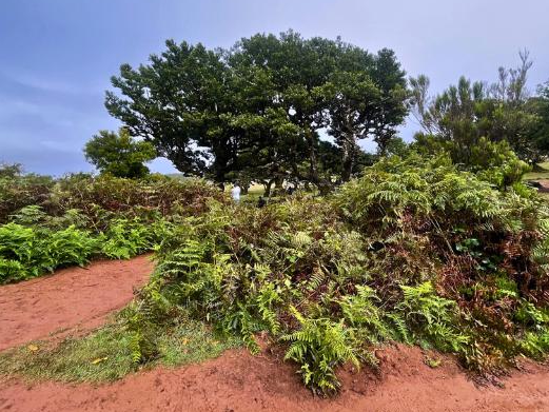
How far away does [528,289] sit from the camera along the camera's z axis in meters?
3.35

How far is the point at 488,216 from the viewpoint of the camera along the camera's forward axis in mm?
3730

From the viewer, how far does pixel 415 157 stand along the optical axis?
229 inches

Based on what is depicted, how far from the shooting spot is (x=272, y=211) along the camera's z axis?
465 centimetres

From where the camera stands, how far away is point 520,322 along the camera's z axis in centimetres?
317

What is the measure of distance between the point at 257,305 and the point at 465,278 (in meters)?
2.33

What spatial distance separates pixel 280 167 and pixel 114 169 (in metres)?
9.67

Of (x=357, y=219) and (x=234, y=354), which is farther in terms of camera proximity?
(x=357, y=219)

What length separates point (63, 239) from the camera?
585 centimetres

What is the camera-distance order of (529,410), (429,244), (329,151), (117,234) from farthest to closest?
(329,151) → (117,234) → (429,244) → (529,410)

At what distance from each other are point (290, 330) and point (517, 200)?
11.4ft

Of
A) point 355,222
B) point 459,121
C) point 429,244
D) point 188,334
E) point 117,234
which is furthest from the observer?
point 459,121

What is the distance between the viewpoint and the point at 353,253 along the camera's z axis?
12.1 ft

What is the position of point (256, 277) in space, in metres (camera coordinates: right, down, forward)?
(-0.19, 0.76, 3.48)

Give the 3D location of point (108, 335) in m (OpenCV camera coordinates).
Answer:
(-1.64, 1.26, 3.26)

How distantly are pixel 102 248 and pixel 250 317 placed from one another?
4.44 m

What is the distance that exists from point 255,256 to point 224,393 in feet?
4.82

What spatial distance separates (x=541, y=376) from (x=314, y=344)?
1902mm

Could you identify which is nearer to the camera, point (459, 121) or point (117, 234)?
point (117, 234)

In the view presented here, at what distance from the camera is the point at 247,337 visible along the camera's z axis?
2.99 metres

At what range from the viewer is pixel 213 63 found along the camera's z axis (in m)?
20.1

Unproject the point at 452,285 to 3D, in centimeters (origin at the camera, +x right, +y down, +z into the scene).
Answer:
(195, 85, 344)

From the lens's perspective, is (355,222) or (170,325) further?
(355,222)
